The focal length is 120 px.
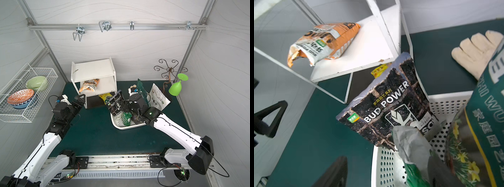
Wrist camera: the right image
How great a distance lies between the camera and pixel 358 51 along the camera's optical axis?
341 mm

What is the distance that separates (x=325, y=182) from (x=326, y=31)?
0.334 m

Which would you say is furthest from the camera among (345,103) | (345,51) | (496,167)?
(345,103)

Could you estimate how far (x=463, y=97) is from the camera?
251 mm

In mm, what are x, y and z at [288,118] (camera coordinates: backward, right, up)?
(-612, -445, -117)

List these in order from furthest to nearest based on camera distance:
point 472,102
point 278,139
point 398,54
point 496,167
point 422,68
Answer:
point 278,139, point 422,68, point 398,54, point 472,102, point 496,167

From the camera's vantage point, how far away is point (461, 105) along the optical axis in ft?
0.896

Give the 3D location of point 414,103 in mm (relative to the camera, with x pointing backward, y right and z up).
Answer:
(-240, 74, -19)

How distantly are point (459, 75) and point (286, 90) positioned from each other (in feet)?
2.395

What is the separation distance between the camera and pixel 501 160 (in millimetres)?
105

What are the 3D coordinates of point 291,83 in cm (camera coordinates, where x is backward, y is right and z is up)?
(-60.8, -42.4, 4.4)

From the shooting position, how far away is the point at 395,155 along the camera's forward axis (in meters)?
0.335

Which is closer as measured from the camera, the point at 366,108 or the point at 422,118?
the point at 366,108

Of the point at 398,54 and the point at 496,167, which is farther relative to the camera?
the point at 398,54

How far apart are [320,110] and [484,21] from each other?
2.457 ft

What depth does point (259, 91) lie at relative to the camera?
0.518 m

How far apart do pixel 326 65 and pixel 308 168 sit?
36.5cm

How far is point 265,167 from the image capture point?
559mm

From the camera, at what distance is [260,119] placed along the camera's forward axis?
250 millimetres

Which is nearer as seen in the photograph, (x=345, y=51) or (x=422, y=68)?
(x=345, y=51)

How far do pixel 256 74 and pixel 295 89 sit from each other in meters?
0.144

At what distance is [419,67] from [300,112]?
63.4 centimetres

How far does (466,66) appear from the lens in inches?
13.66
